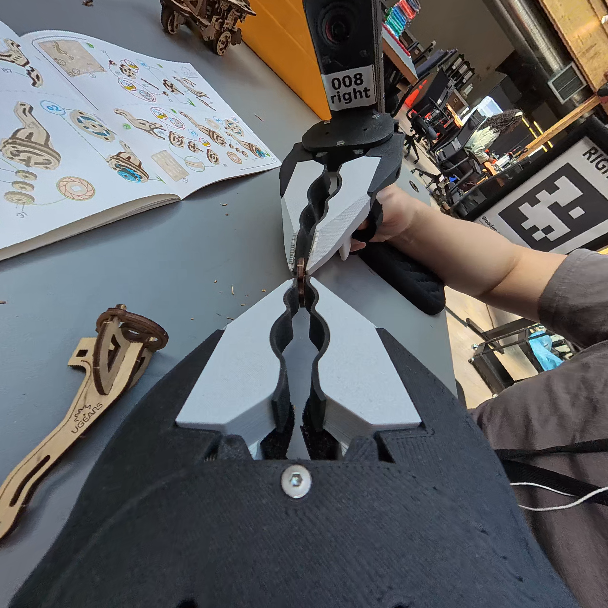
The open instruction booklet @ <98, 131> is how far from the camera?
Roughly 15.7 cm.
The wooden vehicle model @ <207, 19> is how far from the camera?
Roughly 28.6 cm.
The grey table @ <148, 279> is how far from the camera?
Roughly 14.6 cm.
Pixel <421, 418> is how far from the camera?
Roughly 6.5 cm.
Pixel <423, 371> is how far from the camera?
Roughly 7.8 cm.
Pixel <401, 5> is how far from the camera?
Roughly 431.6 cm.
